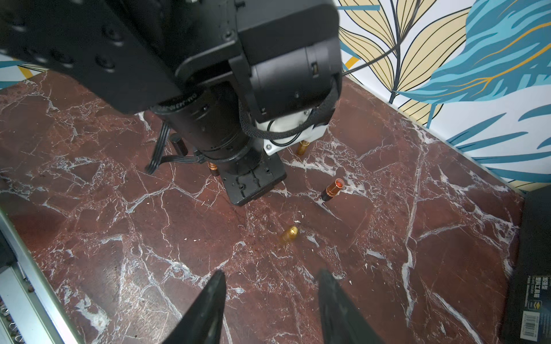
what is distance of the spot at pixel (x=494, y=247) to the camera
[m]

Approximately 0.375 m.

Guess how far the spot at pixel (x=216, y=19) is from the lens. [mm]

Approximately 101 mm.

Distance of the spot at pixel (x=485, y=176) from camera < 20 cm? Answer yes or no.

No.

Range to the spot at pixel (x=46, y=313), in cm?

Approximately 26.0 cm.

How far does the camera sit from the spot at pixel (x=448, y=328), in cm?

Approximately 30.8 cm.

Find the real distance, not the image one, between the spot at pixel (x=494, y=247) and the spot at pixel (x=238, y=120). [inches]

Approximately 21.3 in.

